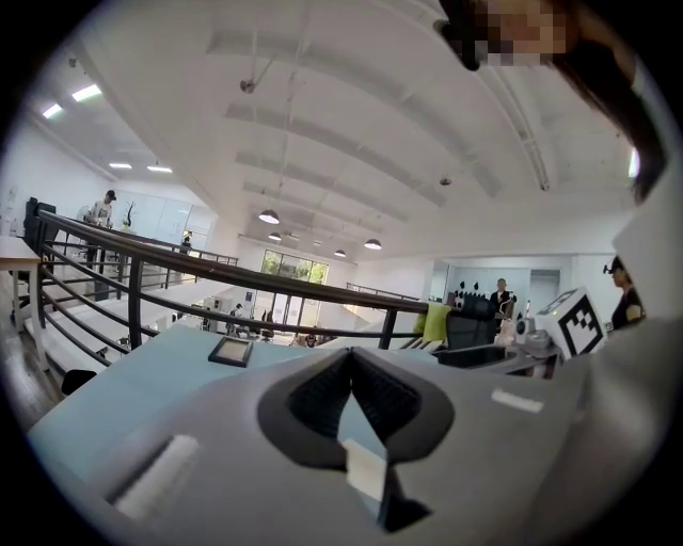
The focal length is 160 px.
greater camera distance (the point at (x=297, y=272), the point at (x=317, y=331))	The point at (x=297, y=272).
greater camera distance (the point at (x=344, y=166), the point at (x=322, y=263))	The point at (x=322, y=263).
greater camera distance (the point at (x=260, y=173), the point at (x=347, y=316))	The point at (x=347, y=316).
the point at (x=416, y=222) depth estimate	4.87 m.
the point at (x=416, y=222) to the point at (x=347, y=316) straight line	4.20 m.
